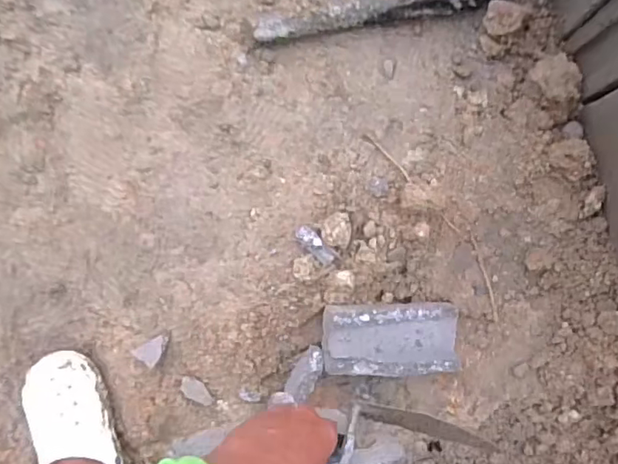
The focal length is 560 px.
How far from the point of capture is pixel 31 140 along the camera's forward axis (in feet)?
2.853

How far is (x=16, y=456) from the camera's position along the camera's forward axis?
2.915 feet

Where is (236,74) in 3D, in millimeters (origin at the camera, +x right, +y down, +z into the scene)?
(-93, -221, 852)

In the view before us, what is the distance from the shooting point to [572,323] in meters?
0.846

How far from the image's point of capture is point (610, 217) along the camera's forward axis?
0.820 metres

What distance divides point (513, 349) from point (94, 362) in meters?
0.635

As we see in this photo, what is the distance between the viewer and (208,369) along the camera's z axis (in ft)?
2.731

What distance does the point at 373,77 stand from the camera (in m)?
0.871

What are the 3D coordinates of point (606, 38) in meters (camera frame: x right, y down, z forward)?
(0.410, -0.264, 0.735)

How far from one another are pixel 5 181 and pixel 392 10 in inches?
23.73

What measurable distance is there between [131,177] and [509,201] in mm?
561

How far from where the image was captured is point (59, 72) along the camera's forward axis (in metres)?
0.863

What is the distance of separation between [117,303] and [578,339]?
0.705 metres

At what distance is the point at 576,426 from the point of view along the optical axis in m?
0.889

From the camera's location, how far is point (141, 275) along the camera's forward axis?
0.845 meters

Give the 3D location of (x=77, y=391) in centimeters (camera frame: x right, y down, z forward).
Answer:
(-30.6, 22.2, 81.5)

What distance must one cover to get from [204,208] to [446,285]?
38.0 cm

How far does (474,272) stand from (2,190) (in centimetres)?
69.8
